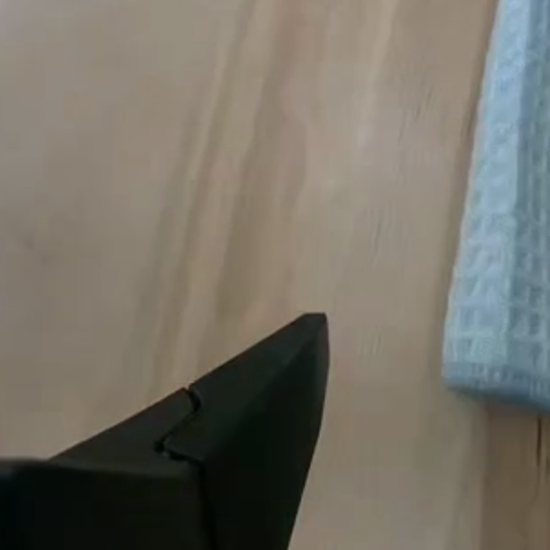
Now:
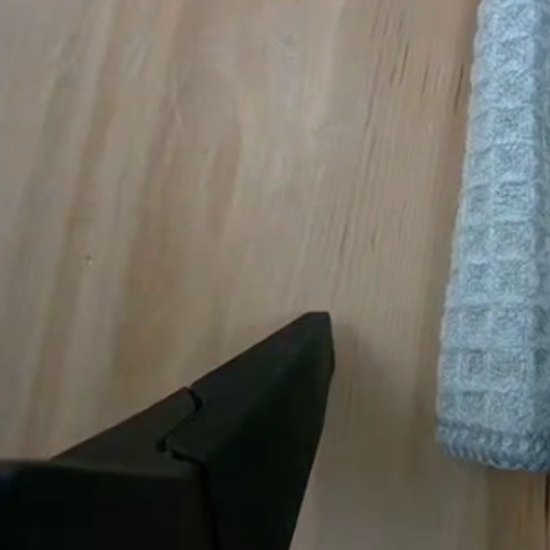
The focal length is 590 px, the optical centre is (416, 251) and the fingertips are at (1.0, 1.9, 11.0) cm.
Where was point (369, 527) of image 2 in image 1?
[384, 460]
